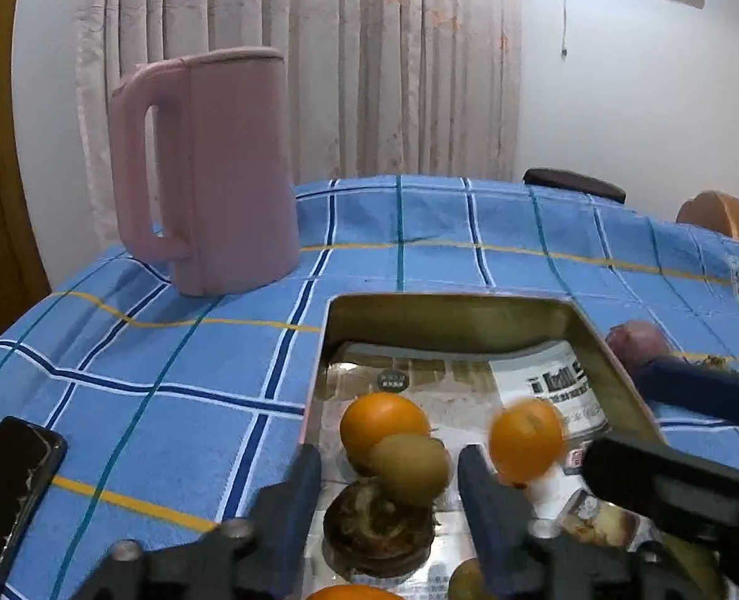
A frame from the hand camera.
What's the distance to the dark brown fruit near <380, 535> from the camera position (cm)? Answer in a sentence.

From where the picture was taken, the dark brown fruit near <380, 535> is about 12 centimeters away.

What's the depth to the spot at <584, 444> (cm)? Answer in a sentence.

Seen from the camera, the spot at <584, 444> lies at a depth of 17 centimeters.

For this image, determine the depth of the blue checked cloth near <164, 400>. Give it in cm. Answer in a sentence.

The blue checked cloth near <164, 400> is at a depth of 20 centimeters.

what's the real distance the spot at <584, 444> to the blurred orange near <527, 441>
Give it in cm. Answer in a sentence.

From the spot at <584, 444> to the blurred orange near <527, 441> it is 7 centimeters.

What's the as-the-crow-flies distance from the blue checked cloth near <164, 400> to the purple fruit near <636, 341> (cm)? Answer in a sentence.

The vector from the blue checked cloth near <164, 400> to the purple fruit near <636, 341> has a length of 28 centimeters.

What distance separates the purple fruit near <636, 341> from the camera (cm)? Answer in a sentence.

As far as I can tell, the purple fruit near <636, 341> is 19 centimeters from the camera.

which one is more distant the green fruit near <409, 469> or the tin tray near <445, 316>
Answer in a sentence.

Between the tin tray near <445, 316> and the green fruit near <409, 469>, the one that lies farther from the camera is the tin tray.

